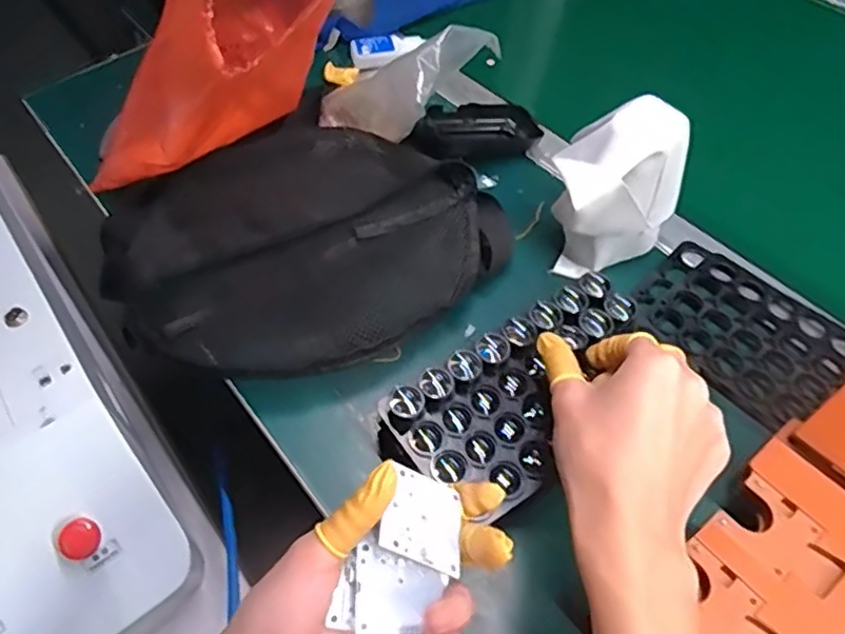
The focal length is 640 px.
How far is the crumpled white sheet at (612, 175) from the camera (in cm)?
48.6
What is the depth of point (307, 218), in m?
0.510
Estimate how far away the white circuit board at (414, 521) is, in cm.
31.8
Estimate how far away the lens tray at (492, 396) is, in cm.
41.9
